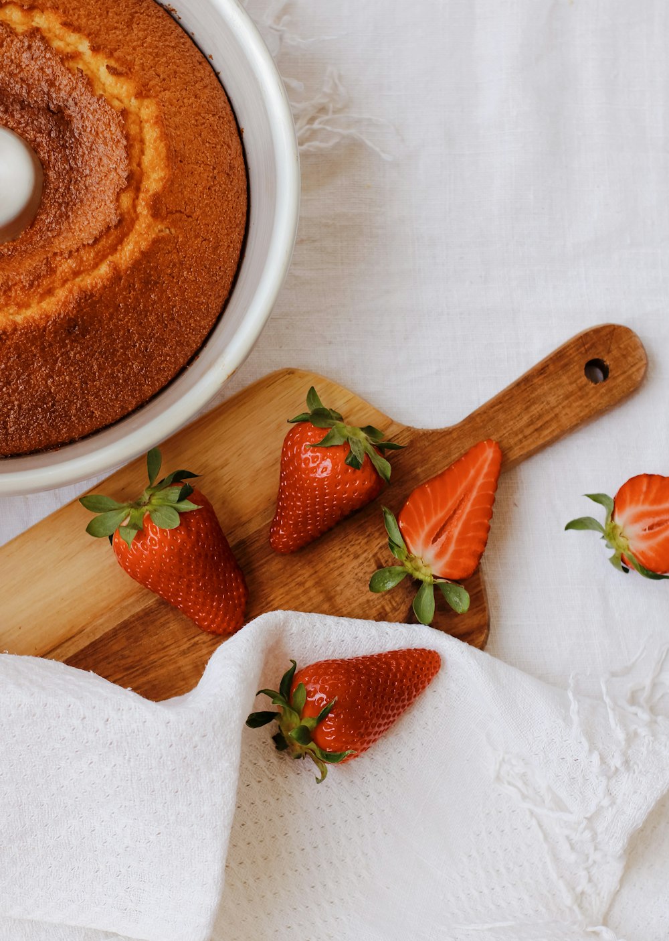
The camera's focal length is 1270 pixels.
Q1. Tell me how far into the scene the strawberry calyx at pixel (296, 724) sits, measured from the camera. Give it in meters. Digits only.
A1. 0.372

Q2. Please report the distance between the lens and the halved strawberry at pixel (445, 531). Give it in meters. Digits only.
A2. 0.386

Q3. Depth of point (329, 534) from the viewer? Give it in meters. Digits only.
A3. 0.392

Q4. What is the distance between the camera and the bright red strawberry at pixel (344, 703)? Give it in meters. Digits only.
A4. 0.365

